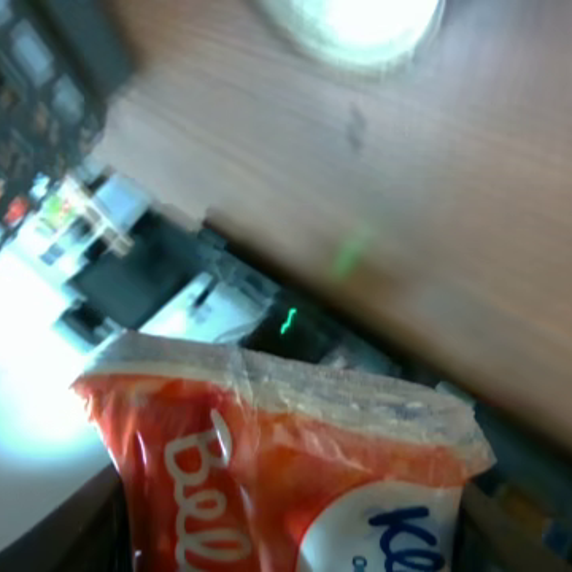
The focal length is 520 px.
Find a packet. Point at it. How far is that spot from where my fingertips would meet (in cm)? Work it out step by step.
Where the fingertips would meet: pixel (281, 474), depth ≈ 9.5 cm
Packet: pixel (296, 463), depth ≈ 8.4 cm
Ahead = object depth - fingertip depth = 8.4 - 9.5 = -1.1 cm
Right of the fingertips ≈ 0.2 cm
Down from the fingertips ≈ -0.6 cm
Total distance = √(ahead² + right² + down²) = √((-1.1)² + 0.2² + (-0.6)²) = 1.3 cm
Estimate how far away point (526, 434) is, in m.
0.343
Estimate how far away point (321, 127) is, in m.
0.238
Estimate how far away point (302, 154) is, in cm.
27.2
